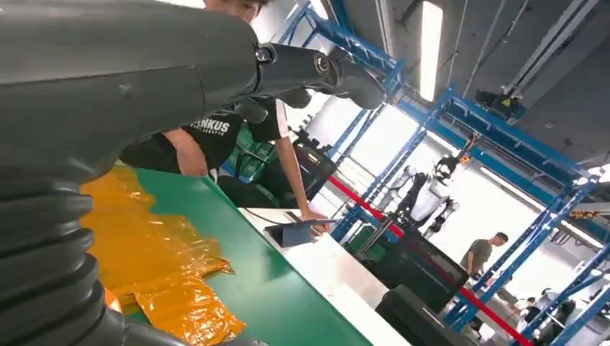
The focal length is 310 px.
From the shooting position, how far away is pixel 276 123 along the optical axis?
3.390 feet

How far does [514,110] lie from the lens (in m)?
2.450
